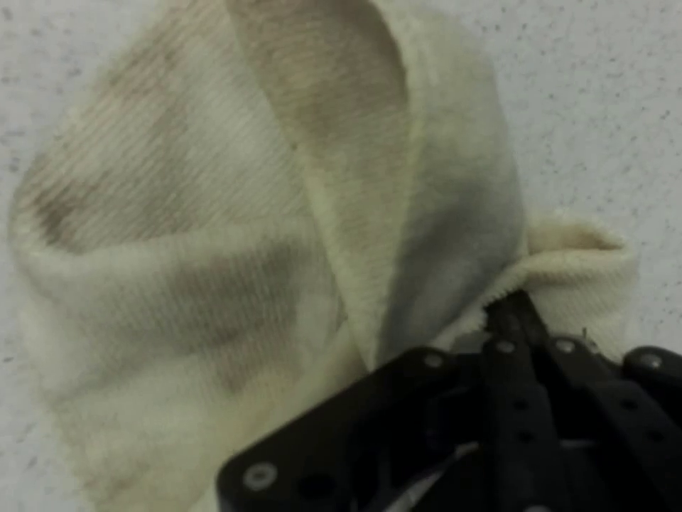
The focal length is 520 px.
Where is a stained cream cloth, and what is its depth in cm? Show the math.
Pixel: (254, 270)
Endpoints: (20, 317), (508, 138)
Span in pixels = sqrt((508 - 20)^2 + (317 - 138)^2) = 520 px
True span ≈ 13.9 cm
Distance from the camera = focal length * true span / span in pixels = 520 * 13.9 / 520 = 13.9 cm
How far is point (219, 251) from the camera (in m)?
0.143
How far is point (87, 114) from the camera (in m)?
0.125
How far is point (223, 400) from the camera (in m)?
0.157
